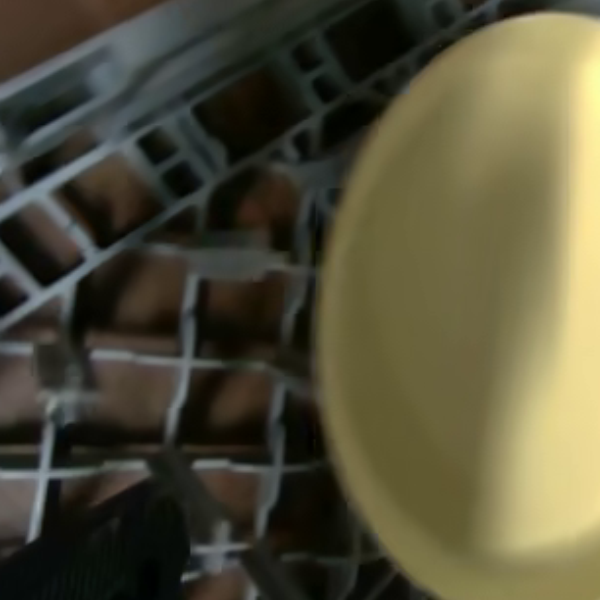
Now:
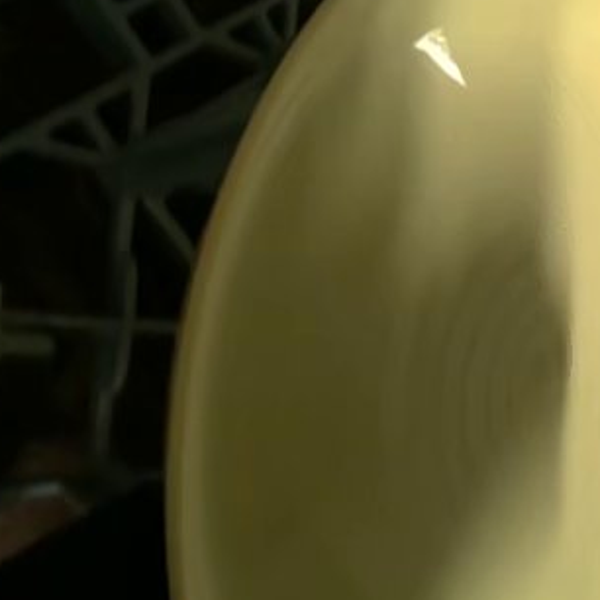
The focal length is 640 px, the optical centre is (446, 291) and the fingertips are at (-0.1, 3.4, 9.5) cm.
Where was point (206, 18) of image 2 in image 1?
[357, 78]
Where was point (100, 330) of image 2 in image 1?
[289, 272]
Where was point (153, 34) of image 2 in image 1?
[325, 91]
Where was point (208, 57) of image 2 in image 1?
[357, 103]
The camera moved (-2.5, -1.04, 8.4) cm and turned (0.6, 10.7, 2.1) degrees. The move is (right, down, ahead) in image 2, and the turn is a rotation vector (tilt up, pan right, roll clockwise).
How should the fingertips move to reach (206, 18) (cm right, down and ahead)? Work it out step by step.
In image 1: (357, 78)
Lens distortion: small
With the camera's turn undone = (357, 78) rotated by (-0.6, -10.7, -2.1) degrees = (223, 82)
Shift in y = 82 - 18 = 64 px
Pixels from centre = 82 - 291 = -209 px
Depth = (focal length * move down - pixels from centre * move ahead) / shift = (640 * (-1.04) - (-209) * 8.4) / 64 = (-665.6 - (-1755.6)) / 64 = 1090 / 64 = 17.0 cm
Right of the camera = (x - centre x) * depth / focal length = (206 - 446) * 17.0 / 640 = -6.4 cm
Down from the camera = (y - centre y) * depth / focal length = (18 - 291) * 17.0 / 640 = -7.3 cm
Offset = (right, down, depth) - fingertips = (-6.4, -7.3, 17.0) - (-0.1, 3.4, 9.5) = (-6.3, -10.7, 7.5) cm
If I closed now, would that point be between the fingertips? no
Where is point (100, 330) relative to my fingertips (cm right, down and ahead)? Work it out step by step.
In image 1: (289, 272)
Lens distortion: small
With the camera's turn undone = (289, 272) rotated by (-0.6, -10.7, -2.1) degrees = (154, 286)
Shift in x = 154 - 100 = 54 px
Pixels from centre = 154 - 446 = -292 px
Depth = (focal length * move right - pixels from centre * move ahead) / shift = (640 * (-2.5) - (-292) * 8.4) / 54 = (-1600 - (-2452.8)) / 54 = 852.8 / 54 = 15.8 cm
Right of the camera = (x - centre x) * depth / focal length = (100 - 446) * 15.8 / 640 = -8.5 cm
Down from the camera = (y - centre y) * depth / focal length = (330 - 291) * 15.8 / 640 = 1.0 cm
Offset = (right, down, depth) - fingertips = (-8.5, 1.0, 15.8) - (-0.1, 3.4, 9.5) = (-8.4, -2.4, 6.3) cm
If I closed now, would that point be between the fingertips? no
